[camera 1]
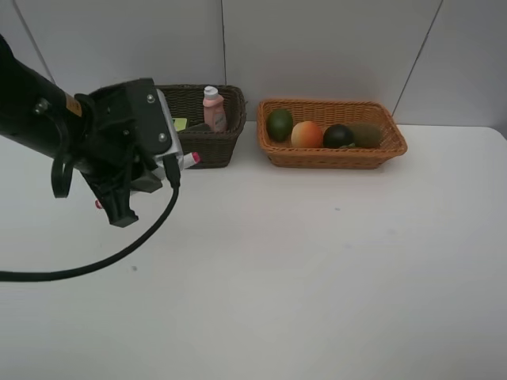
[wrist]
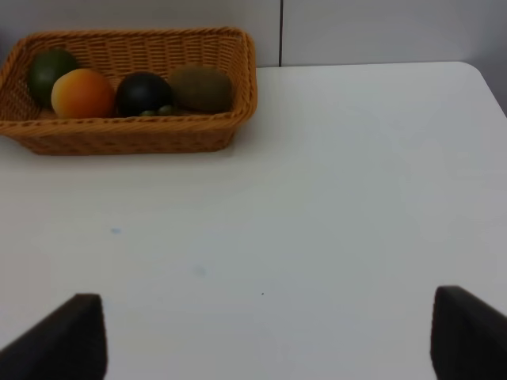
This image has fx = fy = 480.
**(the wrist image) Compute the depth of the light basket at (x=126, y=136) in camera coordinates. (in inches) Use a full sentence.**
The photo places the light basket at (x=126, y=136) at a depth of 20.1 in.

